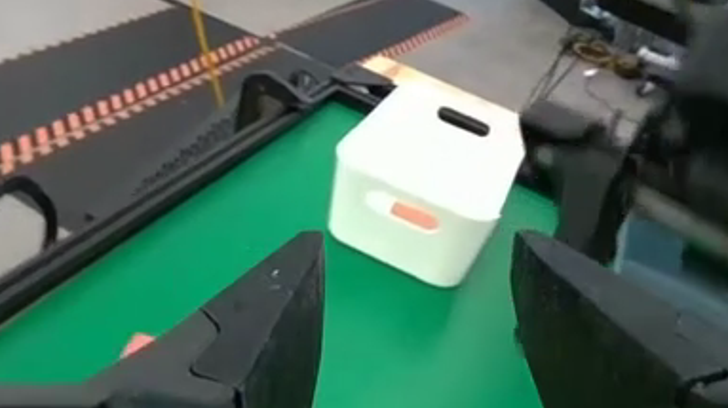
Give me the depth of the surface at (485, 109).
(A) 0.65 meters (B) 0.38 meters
A

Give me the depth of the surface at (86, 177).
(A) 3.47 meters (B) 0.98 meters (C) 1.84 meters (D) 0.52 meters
C

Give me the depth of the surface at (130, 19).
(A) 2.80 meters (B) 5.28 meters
A

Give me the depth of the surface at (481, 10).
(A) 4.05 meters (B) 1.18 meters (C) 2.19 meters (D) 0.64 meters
A

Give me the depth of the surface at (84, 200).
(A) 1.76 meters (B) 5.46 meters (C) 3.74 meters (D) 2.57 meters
A

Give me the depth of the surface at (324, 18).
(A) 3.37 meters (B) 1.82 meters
A

